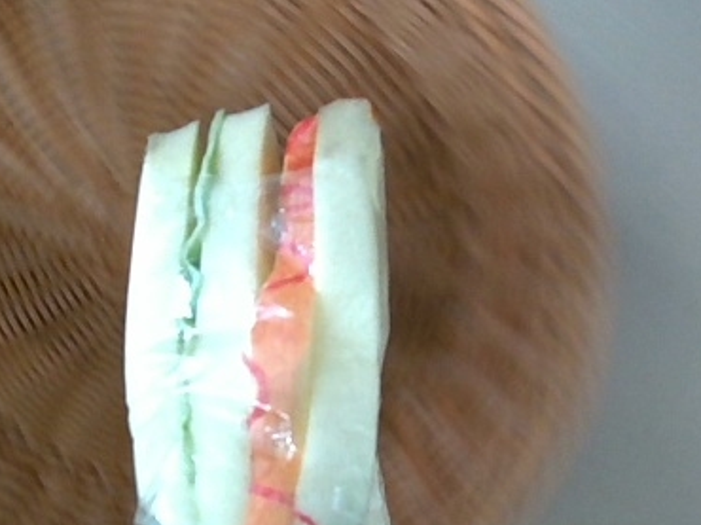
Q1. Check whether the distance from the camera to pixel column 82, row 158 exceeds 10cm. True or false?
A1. True.

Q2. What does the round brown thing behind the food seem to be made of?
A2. Woven wicker or rattan

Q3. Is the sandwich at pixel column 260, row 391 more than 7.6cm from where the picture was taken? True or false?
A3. True.

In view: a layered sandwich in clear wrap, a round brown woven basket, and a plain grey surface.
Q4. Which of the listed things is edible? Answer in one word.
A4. Sandwich

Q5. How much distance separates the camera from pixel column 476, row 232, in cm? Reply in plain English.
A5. Along the camera's viewing axis, pixel column 476, row 232 is 25.0cm out.

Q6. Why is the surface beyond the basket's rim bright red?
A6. It isn't red; the surface beyond the rim is grey.

